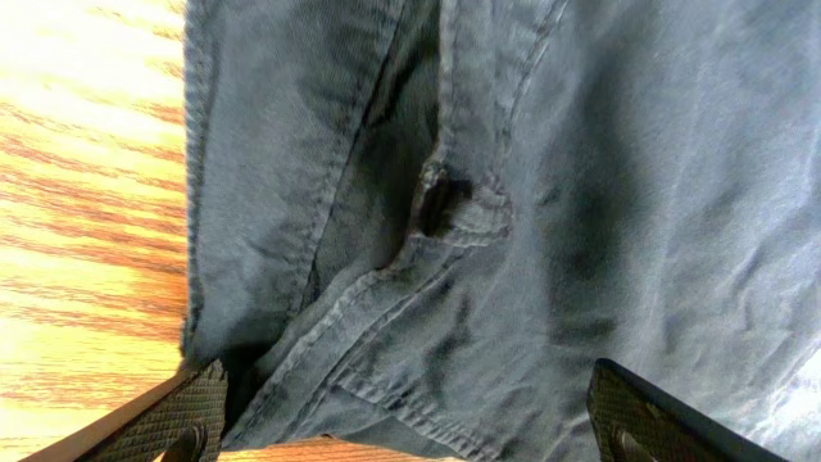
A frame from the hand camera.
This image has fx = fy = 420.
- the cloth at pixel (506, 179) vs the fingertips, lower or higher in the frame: higher
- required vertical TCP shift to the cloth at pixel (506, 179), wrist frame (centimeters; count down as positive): -3.5
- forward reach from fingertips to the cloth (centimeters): 3.9
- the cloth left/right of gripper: right
